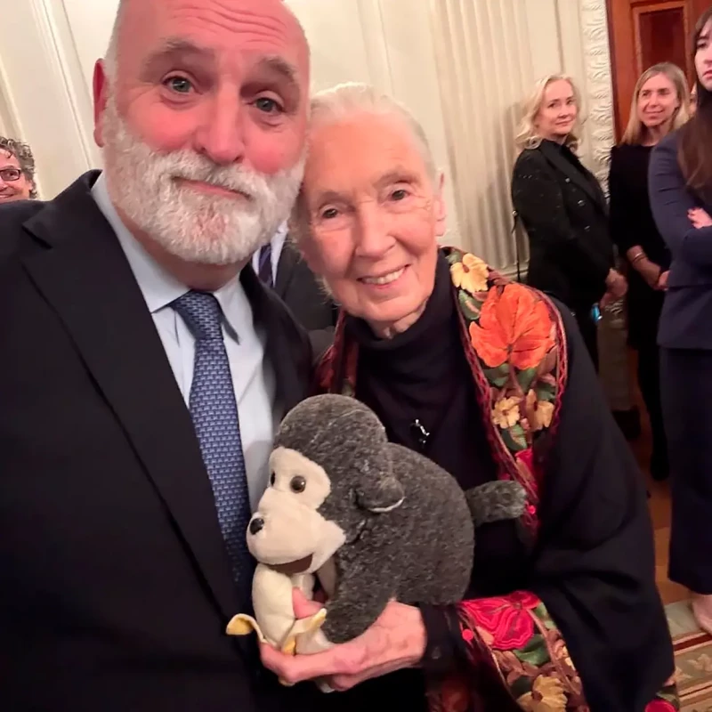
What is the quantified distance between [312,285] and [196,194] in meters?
0.97

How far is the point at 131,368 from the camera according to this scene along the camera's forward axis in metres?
0.84

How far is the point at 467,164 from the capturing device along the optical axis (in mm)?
3162

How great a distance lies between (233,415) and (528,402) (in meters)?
0.39

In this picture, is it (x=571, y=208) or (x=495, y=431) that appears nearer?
(x=495, y=431)

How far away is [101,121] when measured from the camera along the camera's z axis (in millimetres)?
988

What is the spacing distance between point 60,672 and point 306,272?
1.24m

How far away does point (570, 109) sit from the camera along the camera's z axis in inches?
117

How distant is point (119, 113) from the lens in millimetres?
942

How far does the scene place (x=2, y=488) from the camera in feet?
2.57

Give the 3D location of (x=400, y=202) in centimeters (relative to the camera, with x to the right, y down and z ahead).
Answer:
(6, -21, 97)

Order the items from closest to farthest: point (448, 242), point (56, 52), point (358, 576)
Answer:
1. point (358, 576)
2. point (56, 52)
3. point (448, 242)

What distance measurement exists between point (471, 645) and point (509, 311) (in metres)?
0.44

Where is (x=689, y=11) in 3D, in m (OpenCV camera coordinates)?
(1.59, -1.64, 3.38)

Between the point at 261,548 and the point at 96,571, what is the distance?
0.20m

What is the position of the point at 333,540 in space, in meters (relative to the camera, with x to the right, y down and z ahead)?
(-0.02, 0.19, 0.74)

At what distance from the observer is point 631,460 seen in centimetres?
103

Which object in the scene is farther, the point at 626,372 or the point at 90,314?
the point at 626,372

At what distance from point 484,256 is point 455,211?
29 cm

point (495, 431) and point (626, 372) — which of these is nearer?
point (495, 431)

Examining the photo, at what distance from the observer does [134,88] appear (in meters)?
0.93

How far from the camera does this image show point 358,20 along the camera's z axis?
111 inches

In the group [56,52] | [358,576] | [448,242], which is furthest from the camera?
[448,242]
